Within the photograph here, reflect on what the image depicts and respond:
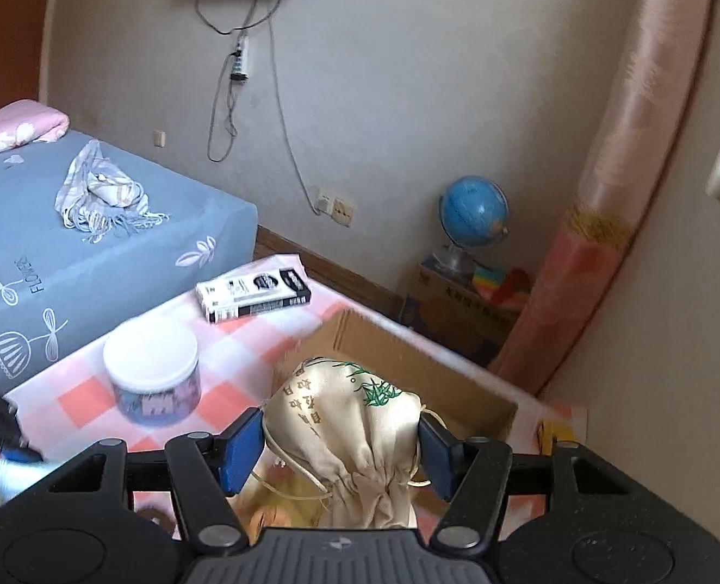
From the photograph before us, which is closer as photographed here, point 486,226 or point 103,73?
point 486,226

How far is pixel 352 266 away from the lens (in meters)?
1.58

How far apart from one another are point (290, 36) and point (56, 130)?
100.9 cm

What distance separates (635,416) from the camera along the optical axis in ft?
1.19

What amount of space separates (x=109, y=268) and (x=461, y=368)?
2.273 feet

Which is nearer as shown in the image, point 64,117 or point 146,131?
point 64,117

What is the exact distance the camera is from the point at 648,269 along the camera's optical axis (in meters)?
0.55

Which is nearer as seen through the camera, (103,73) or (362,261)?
(362,261)

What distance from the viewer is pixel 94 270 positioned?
0.68m

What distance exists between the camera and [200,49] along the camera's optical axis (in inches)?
58.91

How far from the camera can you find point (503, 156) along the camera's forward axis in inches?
45.15

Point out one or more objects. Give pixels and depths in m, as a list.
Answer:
- bed (28, 257): 0.628 m
- beige drawstring pouch (349, 431): 0.128 m

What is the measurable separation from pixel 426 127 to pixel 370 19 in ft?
1.43

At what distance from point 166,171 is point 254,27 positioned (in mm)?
771

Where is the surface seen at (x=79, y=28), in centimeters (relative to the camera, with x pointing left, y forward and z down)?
(192.1, 187.5, -193.2)

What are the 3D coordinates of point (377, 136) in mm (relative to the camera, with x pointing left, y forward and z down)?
(-64, 1320, -534)

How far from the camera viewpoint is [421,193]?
1.32 meters

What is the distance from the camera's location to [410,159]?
1.30m
